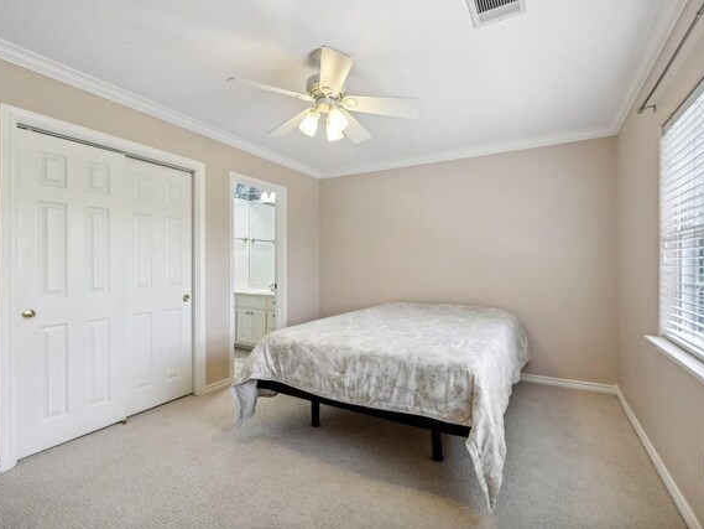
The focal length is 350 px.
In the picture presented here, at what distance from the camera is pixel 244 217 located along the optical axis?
542 cm

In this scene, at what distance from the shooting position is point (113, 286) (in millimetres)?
2596

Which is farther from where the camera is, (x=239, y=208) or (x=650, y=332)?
(x=239, y=208)

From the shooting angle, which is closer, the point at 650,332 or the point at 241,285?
the point at 650,332

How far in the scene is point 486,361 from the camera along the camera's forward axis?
187cm

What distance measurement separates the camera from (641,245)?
92.3 inches

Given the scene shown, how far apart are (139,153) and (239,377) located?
1.88 meters

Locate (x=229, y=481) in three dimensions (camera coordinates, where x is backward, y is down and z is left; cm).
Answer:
(-192, 119, 67)

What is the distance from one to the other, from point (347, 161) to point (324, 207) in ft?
2.38

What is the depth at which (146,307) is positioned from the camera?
284 centimetres

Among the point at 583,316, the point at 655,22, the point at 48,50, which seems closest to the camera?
the point at 655,22

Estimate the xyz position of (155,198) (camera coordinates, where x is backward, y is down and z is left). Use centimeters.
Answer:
(-286, -53, 159)

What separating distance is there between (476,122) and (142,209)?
2881 mm

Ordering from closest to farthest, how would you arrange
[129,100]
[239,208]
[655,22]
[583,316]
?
[655,22] → [129,100] → [583,316] → [239,208]

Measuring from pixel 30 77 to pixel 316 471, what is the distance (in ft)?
9.60

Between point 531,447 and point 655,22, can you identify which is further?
point 531,447

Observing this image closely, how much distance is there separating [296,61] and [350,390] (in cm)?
201

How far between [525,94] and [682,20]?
973 mm

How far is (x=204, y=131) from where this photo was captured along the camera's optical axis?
3.17 m

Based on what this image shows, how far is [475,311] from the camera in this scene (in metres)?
3.31

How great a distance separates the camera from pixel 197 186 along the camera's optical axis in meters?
3.13

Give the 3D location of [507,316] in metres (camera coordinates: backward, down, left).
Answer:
(-3.17, 0.48, -1.44)

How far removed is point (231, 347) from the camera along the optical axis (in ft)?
11.4
